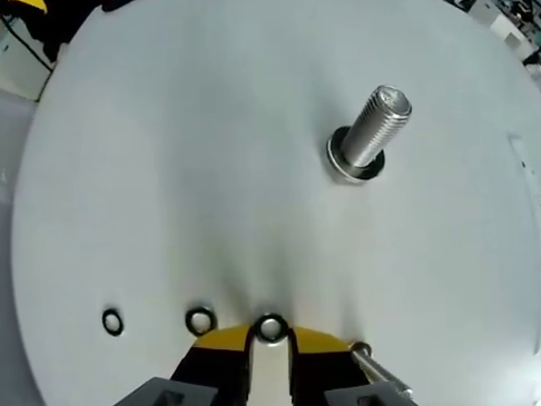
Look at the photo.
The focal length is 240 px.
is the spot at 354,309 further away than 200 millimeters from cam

nope

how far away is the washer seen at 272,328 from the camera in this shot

roughly 116 millimeters

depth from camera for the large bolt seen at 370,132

roughly 97 millimeters

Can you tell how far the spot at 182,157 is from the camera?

roughly 143 millimeters

